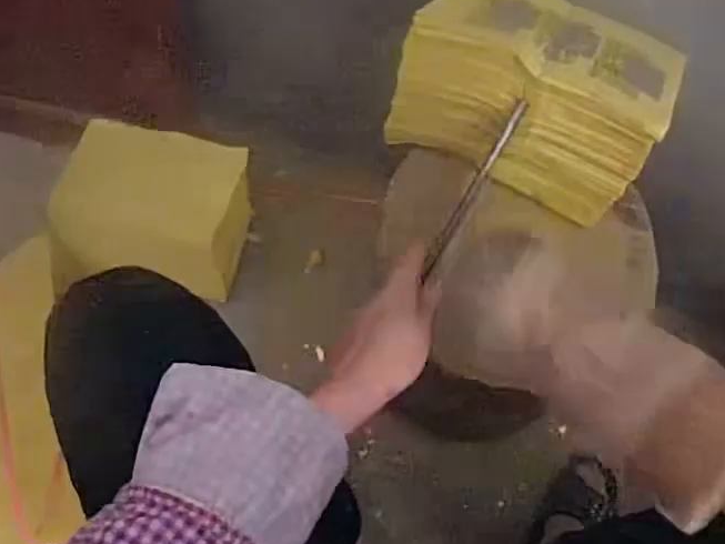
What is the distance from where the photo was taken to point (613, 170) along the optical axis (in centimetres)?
54.7

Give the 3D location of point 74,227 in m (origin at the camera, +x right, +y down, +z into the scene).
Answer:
(-0.337, -0.059, 0.760)

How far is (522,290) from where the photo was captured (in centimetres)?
39.7

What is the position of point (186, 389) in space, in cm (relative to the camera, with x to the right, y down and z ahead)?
(-10.2, 6.7, 38.6)

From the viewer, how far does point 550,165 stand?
577 mm

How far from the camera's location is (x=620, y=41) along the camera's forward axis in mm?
538

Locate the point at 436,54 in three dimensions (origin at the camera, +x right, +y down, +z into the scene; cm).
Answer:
(5.8, -17.3, 52.0)

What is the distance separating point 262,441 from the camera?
0.37 metres

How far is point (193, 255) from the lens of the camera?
746 millimetres

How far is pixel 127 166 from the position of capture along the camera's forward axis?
2.529ft

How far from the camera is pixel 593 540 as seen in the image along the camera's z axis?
668 mm

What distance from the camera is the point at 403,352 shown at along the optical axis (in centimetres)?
45.8
